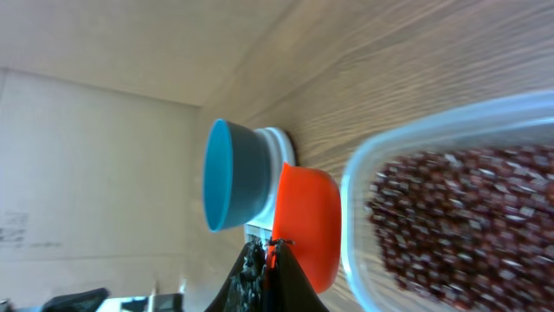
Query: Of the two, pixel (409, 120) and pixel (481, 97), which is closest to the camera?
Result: pixel (481, 97)
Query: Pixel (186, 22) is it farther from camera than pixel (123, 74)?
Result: no
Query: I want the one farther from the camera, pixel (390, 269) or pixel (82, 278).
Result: pixel (82, 278)
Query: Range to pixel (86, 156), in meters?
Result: 0.994
